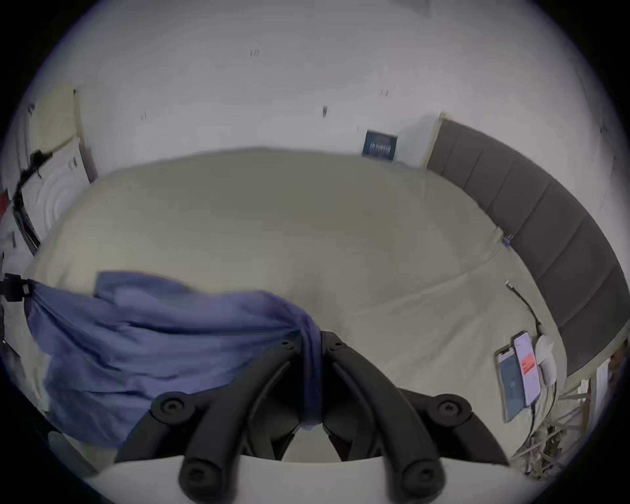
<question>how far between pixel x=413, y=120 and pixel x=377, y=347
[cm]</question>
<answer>102.3 cm</answer>
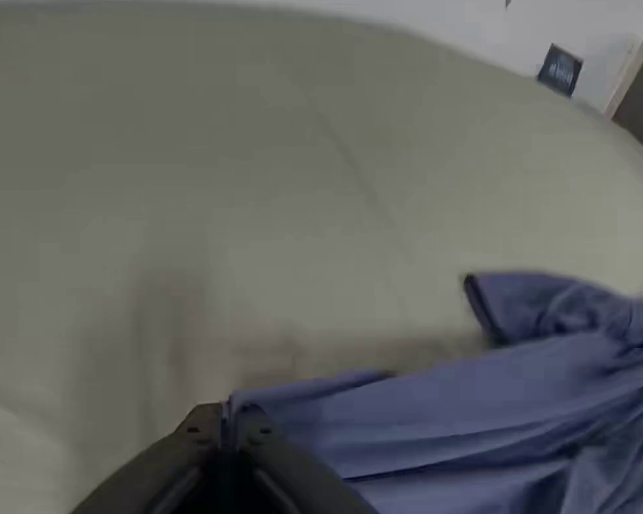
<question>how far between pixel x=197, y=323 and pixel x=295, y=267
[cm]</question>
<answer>8.3 cm</answer>
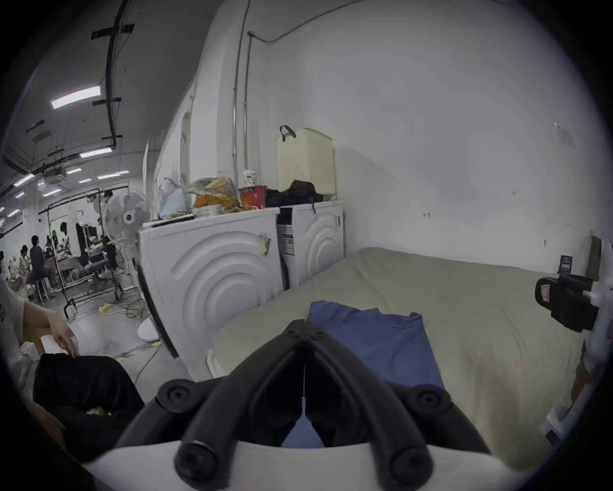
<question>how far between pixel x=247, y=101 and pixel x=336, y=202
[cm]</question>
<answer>141.7 cm</answer>
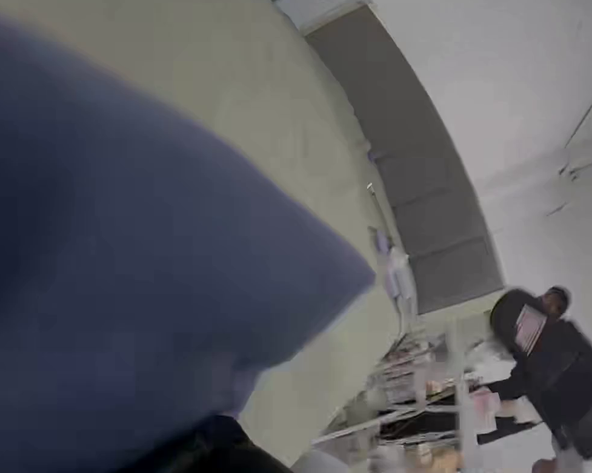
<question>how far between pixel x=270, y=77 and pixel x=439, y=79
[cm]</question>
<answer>190.4 cm</answer>
